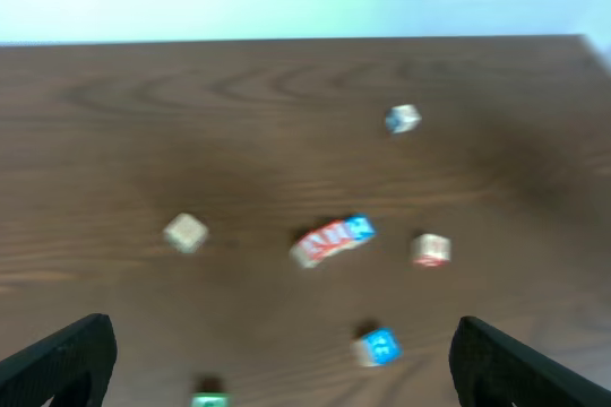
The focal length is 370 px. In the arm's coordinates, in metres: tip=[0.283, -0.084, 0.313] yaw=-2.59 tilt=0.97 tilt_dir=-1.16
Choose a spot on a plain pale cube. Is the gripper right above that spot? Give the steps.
Plain pale cube: at (184, 231)
Where the gripper would land: (210, 384)
Error right in the picture ≈ -0.045 m
Error up in the picture ≈ 0.151 m
Picture right, in the arm's axes = (cos(yaw), sin(yaw)) = (cos(-2.59), sin(-2.59)) = (-0.852, -0.524)
Picture up, in the arm's axes = (-sin(yaw), cos(yaw)) = (0.524, -0.852)
Move = error right × picture right + error up × picture up = -0.045 × (-0.852, -0.524) + 0.151 × (0.524, -0.852) = (0.117, -0.105) m
Goal = tip + move = (0.283, -0.084) + (0.117, -0.105) = (0.400, -0.189) m
Length of the move = √(0.117² + (-0.105)²) = 0.157 m
Lined up (within 0.02 m)? 0.157 ≥ 0.02, so no
